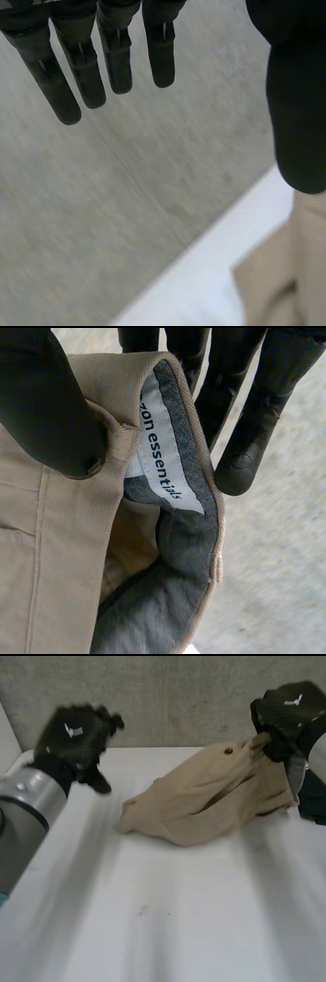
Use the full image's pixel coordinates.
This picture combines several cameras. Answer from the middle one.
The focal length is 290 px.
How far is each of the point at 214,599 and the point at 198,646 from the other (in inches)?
4.45

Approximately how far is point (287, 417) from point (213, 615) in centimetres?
44.0

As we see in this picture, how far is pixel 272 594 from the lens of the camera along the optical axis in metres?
0.589

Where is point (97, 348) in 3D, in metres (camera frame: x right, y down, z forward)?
(-0.171, -0.372, 0.729)

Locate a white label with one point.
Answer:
(161, 452)

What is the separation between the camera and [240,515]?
0.611 m

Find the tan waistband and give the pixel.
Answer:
[131,415]

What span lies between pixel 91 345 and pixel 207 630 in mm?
749

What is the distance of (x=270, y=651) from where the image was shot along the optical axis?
589 mm

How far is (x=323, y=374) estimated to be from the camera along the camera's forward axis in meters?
0.569

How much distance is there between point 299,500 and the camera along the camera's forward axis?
0.578 m

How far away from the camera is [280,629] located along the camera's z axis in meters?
0.584

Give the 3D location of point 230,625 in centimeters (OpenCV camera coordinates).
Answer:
(14.0, 28.1, 61.4)

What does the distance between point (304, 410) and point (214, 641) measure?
0.510 meters

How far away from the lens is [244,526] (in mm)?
608

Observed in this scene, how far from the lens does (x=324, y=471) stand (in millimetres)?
566
